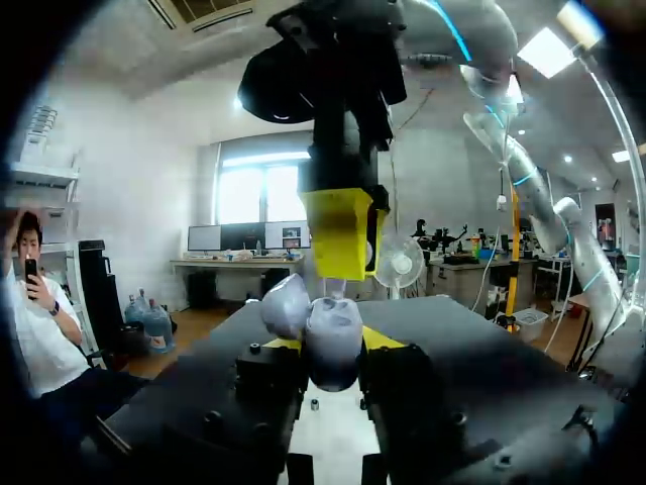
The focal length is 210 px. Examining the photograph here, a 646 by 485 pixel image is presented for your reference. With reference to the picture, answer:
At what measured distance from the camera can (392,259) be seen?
1.135 meters

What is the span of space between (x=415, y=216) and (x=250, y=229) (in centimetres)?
219.8

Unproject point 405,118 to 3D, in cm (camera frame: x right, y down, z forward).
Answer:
(100.5, -177.5, 243.0)

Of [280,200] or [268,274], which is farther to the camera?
[280,200]

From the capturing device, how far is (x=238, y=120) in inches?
89.56

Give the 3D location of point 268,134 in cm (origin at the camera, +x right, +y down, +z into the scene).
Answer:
(-96.5, -170.5, 280.9)

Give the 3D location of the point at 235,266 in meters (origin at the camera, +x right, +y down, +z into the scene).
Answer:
(-1.008, 0.198, 2.050)

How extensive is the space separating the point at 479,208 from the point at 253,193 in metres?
3.412

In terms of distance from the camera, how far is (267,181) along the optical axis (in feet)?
9.609

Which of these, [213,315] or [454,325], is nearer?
[454,325]

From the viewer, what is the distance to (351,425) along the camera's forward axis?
17.2cm

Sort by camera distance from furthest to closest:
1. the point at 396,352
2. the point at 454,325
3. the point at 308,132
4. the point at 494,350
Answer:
the point at 308,132, the point at 454,325, the point at 494,350, the point at 396,352

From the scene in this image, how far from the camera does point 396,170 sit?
9.002 feet

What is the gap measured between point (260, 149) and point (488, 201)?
11.751 feet

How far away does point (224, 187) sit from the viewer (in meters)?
2.942

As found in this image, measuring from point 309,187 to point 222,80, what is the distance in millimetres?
2434

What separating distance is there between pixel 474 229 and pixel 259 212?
319.0 centimetres

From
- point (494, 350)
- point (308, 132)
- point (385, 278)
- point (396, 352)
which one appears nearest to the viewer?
point (396, 352)

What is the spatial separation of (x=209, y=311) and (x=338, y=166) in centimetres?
293.1

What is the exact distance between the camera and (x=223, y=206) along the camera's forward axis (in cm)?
295.3

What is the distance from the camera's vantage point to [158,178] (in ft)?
6.277

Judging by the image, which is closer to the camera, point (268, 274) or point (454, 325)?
point (454, 325)

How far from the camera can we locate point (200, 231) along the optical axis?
2.553m
